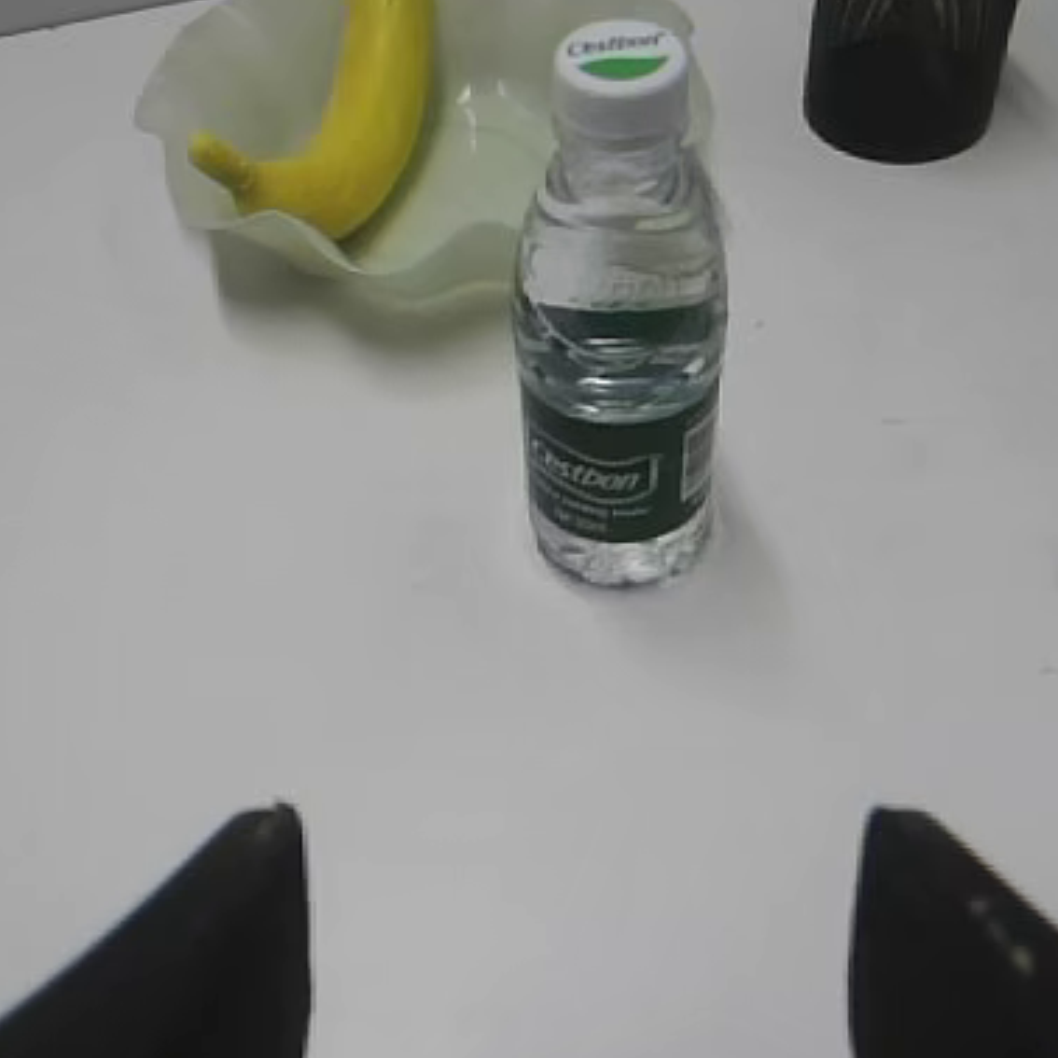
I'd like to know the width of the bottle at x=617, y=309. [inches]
2.2 in

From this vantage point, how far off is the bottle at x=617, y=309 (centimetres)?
I'd estimate 34.6 cm.

